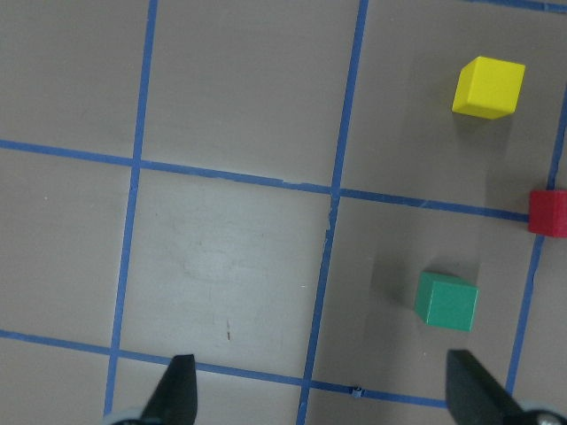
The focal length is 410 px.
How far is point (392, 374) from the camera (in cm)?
49.4
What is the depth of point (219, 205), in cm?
48.7
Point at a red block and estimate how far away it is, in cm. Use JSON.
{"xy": [547, 204], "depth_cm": 43.8}
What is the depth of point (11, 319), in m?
0.510
